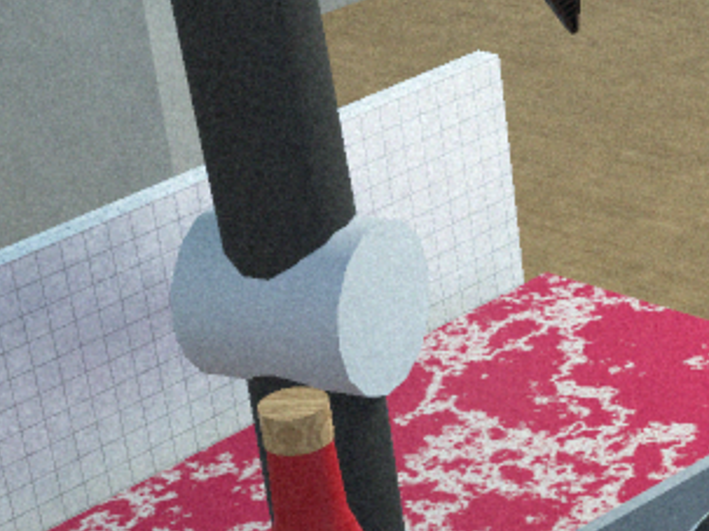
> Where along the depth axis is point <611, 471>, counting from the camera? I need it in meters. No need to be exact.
1.3 metres.
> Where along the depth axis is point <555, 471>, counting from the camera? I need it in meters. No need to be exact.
1.4 metres.
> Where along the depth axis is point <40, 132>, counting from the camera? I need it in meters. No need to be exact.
3.0 metres.
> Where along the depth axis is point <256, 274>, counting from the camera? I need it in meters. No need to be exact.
1.1 metres.
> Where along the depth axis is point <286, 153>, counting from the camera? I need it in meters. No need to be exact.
1.1 metres.
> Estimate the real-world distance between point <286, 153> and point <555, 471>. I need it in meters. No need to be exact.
0.4 metres.
